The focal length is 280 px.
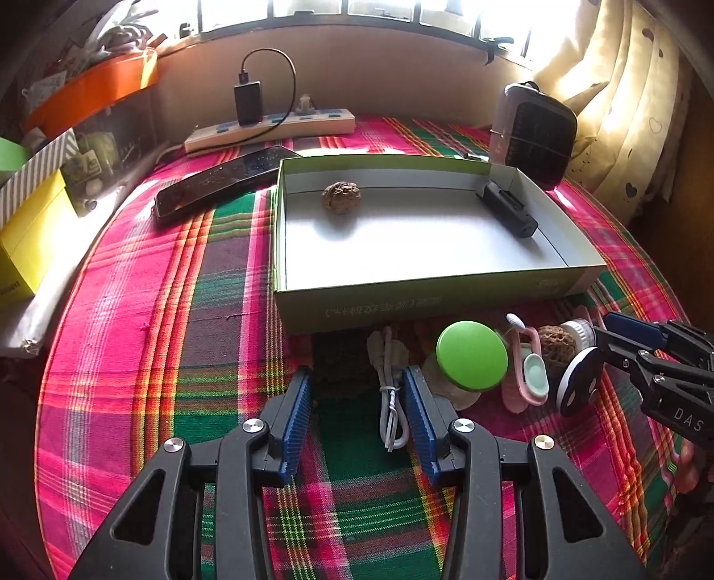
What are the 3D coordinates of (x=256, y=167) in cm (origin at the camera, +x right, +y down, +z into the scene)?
(-10.2, -13.8, 24.3)

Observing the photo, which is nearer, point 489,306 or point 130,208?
point 489,306

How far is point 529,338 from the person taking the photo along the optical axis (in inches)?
4.99

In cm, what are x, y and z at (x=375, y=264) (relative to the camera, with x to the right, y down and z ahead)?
(1.2, -2.4, 17.5)

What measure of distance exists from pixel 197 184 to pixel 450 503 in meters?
0.32

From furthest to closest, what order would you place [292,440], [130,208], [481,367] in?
[130,208]
[481,367]
[292,440]

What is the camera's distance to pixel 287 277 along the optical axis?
0.16m

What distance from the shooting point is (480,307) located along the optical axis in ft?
0.50

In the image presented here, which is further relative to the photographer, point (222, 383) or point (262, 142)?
point (262, 142)

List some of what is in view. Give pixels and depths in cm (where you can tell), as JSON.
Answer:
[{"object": "green box", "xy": [424, 304], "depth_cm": 13.8}, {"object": "white cable", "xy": [391, 402]}]

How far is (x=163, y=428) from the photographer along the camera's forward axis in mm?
103

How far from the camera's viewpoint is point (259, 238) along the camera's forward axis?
7.46 inches

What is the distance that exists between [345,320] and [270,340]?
0.04 meters

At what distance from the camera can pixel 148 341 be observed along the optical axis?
0.13 metres

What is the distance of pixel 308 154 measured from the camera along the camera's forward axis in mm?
289

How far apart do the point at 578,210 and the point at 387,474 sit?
40.8 cm

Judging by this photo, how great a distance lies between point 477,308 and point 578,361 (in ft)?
0.23

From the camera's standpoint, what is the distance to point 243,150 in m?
0.31
